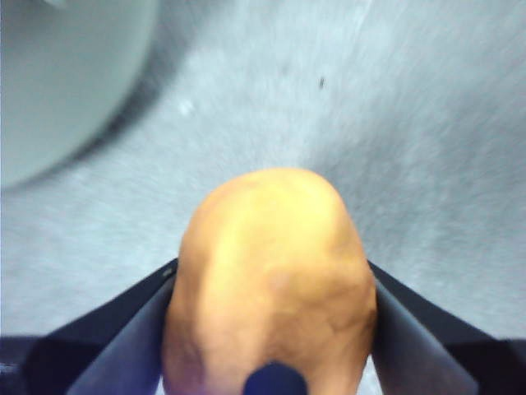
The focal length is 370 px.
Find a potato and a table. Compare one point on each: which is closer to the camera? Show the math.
Potato: at (271, 281), depth: about 8.4 cm
Table: at (410, 124), depth: about 22.6 cm
Depths: 8.4 < 22.6
Closer: potato
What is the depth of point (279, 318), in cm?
8.2
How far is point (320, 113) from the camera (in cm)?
23.1
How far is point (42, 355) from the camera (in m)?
0.07
